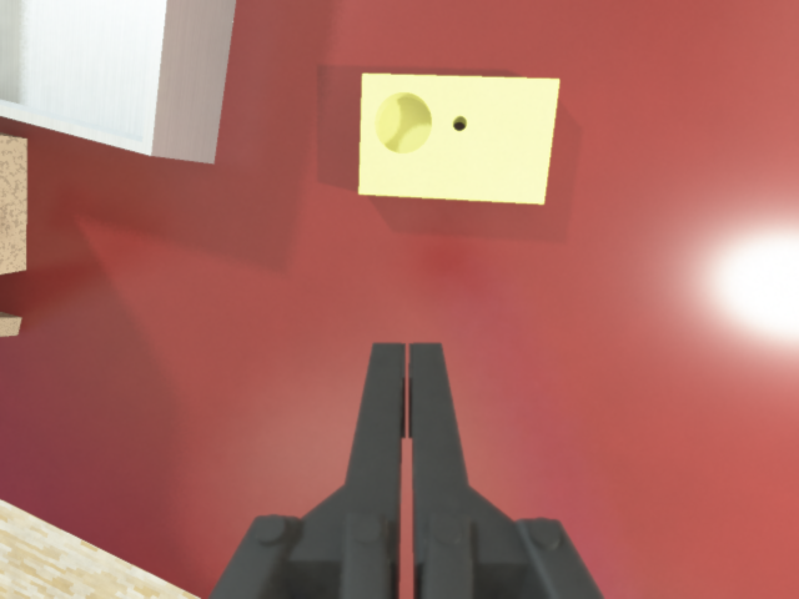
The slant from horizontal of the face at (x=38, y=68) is 0 degrees.
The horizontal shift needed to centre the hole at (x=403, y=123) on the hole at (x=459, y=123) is 2.9 cm.
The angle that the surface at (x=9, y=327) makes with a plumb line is 0 degrees.
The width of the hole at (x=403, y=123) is 3.0 cm.
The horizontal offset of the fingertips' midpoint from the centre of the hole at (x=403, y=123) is 8.6 cm.
